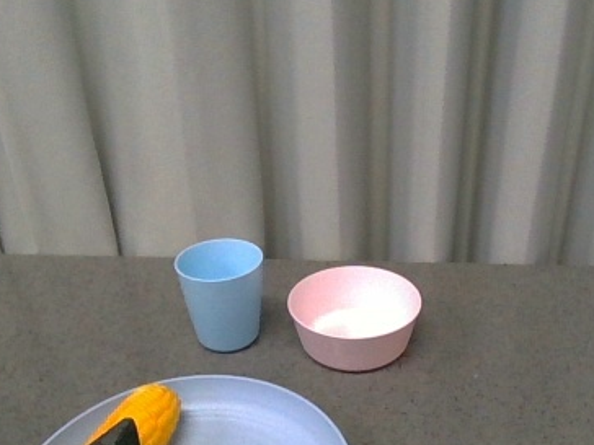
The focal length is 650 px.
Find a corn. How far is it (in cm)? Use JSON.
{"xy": [154, 405], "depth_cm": 46.7}
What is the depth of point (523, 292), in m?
0.68
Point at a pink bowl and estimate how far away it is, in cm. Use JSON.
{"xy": [353, 313], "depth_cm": 63.6}
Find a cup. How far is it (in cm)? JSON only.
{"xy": [212, 302], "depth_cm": 55.5}
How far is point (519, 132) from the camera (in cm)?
67.0
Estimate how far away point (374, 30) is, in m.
0.64
